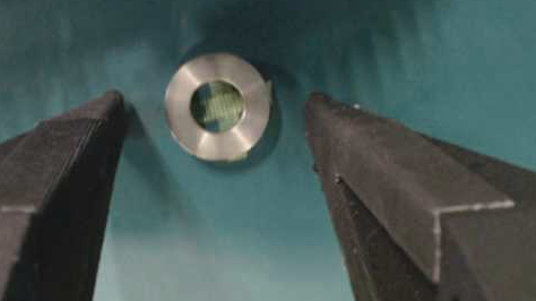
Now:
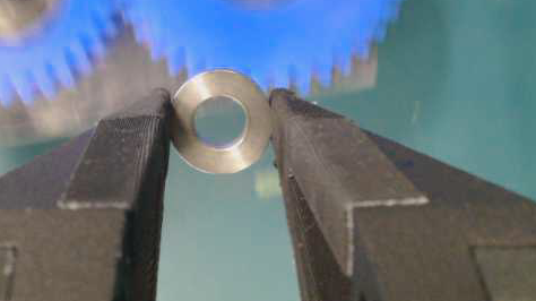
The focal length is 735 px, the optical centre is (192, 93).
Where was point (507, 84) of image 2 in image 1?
out of view
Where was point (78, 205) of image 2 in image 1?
on the gripper
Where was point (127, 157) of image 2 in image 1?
on the gripper
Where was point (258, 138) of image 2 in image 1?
moved
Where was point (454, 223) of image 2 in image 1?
on the gripper
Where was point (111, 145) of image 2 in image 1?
on the gripper
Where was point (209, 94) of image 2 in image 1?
moved
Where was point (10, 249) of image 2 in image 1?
on the gripper
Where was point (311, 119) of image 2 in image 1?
on the gripper
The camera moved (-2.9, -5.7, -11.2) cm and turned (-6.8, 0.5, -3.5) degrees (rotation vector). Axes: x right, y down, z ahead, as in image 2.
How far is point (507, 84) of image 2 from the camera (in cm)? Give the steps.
Match in image 1: out of view, so can't triangulate
Depth: about 27.9 cm
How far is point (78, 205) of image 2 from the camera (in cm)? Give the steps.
Match in image 1: it moves with the camera, so can't triangulate
Depth: about 8.9 cm
